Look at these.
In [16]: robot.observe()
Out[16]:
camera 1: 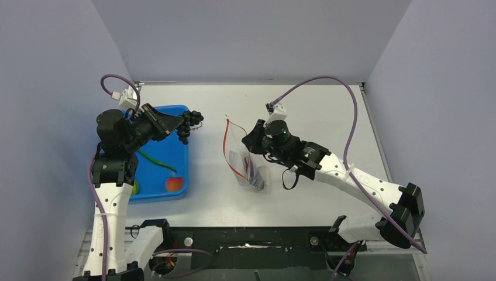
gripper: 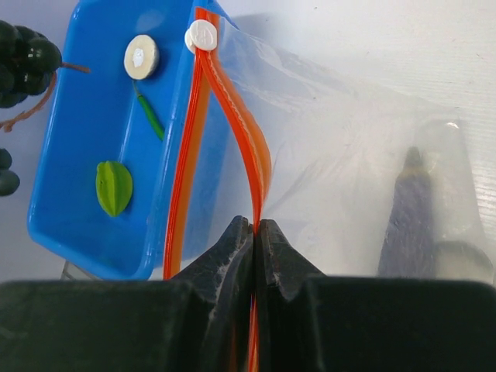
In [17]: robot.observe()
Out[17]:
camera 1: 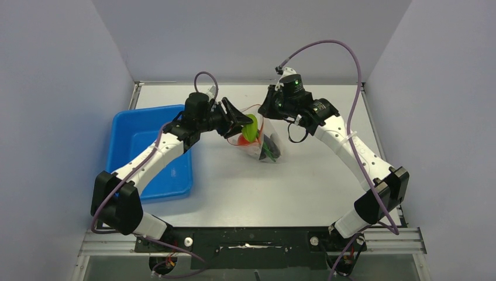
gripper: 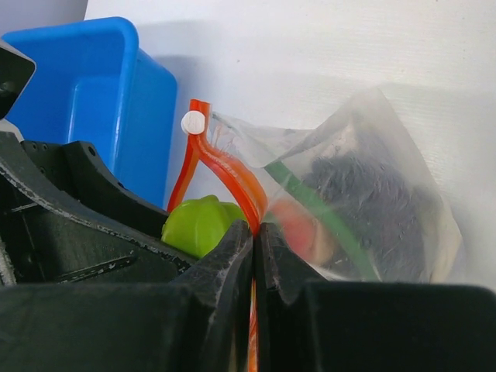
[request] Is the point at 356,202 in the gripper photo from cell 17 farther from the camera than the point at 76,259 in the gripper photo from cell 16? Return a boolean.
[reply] false
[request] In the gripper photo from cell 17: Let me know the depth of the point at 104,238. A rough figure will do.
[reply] 0.16 m
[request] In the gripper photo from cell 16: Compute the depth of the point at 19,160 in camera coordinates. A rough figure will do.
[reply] 0.58 m
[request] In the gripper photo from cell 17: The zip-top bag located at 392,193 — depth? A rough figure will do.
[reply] 0.35 m
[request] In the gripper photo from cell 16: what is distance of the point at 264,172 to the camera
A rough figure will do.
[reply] 0.14 m
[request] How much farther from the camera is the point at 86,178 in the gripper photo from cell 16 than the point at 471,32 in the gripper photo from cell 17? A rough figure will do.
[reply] 0.24 m
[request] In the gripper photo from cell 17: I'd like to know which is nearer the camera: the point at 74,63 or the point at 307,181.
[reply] the point at 307,181
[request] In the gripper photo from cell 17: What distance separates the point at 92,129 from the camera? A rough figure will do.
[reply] 0.60 m
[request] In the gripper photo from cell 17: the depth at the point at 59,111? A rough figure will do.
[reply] 0.61 m
